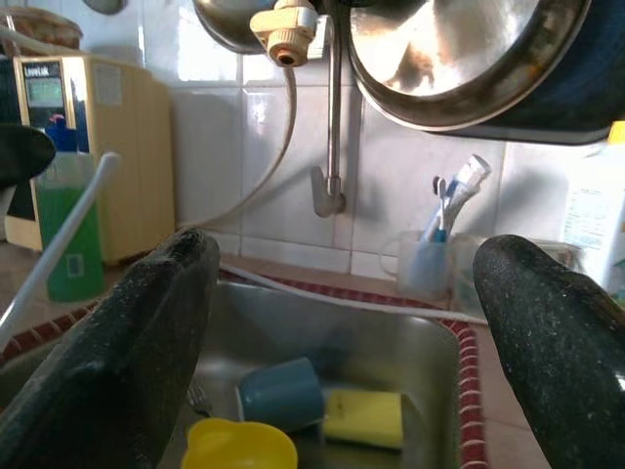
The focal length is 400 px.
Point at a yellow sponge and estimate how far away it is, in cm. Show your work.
Location: (363, 414)
Edges: (325, 411), (402, 422)
Size in the image = sqrt((402 - 325)**2 + (422 - 411)**2) = 78 px
Actual size ~ 9.2 cm
Depth = focal length * actual size / size in the image = 400 * 9.2 / 78 = 47.2 cm
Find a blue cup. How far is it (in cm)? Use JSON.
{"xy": [280, 395], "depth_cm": 45.4}
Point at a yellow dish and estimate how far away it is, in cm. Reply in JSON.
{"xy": [239, 444], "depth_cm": 40.2}
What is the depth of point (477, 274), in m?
0.103
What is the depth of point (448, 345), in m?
0.433
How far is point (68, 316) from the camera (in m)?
0.425
